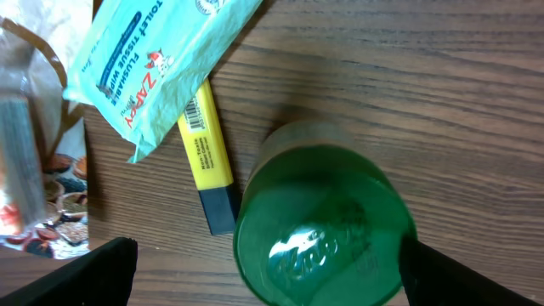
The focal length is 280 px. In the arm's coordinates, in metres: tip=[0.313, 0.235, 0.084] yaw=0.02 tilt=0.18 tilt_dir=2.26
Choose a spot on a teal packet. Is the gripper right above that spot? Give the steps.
Teal packet: pixel (157, 42)
Spot straight below the gripper: (269, 253)
Error right in the image ≈ -0.064 m
Error up in the image ≈ 0.073 m
Image right, in the arm's axes = (cos(yaw), sin(yaw)) = (cos(0.02), sin(0.02)) = (1.000, 0.020)
Image up, in the arm's axes = (-sin(yaw), cos(yaw)) = (-0.020, 1.000)
Move = error right × image right + error up × image up = -0.064 × (1.000, 0.020) + 0.073 × (-0.020, 1.000) = (-0.065, 0.072) m
Goal = tip + move = (0.313, 0.235) + (-0.065, 0.072) = (0.248, 0.307) m
Length of the move = √((-0.065)² + 0.072²) = 0.097 m
Lined up (within 0.02 m)? 0.097 ≥ 0.02, so no
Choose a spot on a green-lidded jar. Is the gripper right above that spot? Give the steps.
Green-lidded jar: pixel (325, 221)
Spot straight below the gripper: (269, 253)
Error right in the image ≈ 0.017 m
Error up in the image ≈ 0.017 m
Image right, in the arm's axes = (cos(yaw), sin(yaw)) = (cos(0.02), sin(0.02)) = (1.000, 0.020)
Image up, in the arm's axes = (-sin(yaw), cos(yaw)) = (-0.020, 1.000)
Move = error right × image right + error up × image up = 0.017 × (1.000, 0.020) + 0.017 × (-0.020, 1.000) = (0.017, 0.017) m
Goal = tip + move = (0.313, 0.235) + (0.017, 0.017) = (0.330, 0.252) m
Length of the move = √(0.017² + 0.017²) = 0.024 m
Lined up (within 0.02 m)? 0.024 ≥ 0.02, so no
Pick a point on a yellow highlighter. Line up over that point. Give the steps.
Yellow highlighter: pixel (199, 120)
Spot straight below the gripper: (269, 253)
Error right in the image ≈ -0.051 m
Error up in the image ≈ 0.031 m
Image right, in the arm's axes = (cos(yaw), sin(yaw)) = (cos(0.02), sin(0.02)) = (1.000, 0.020)
Image up, in the arm's axes = (-sin(yaw), cos(yaw)) = (-0.020, 1.000)
Move = error right × image right + error up × image up = -0.051 × (1.000, 0.020) + 0.031 × (-0.020, 1.000) = (-0.052, 0.030) m
Goal = tip + move = (0.313, 0.235) + (-0.052, 0.030) = (0.261, 0.265) m
Length of the move = √((-0.052)² + 0.030²) = 0.060 m
Lined up already (within 0.02 m)? 0.060 ≥ 0.02, so no
